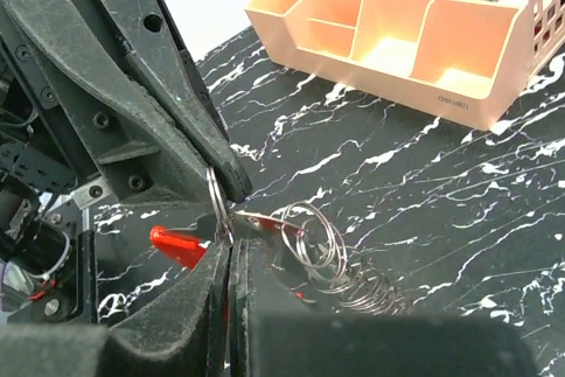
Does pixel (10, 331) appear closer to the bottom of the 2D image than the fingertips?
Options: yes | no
yes

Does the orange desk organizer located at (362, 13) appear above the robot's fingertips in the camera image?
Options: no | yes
yes

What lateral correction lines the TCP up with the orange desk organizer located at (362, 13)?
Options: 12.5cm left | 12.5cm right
12.5cm right

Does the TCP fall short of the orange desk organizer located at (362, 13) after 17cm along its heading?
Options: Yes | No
Yes

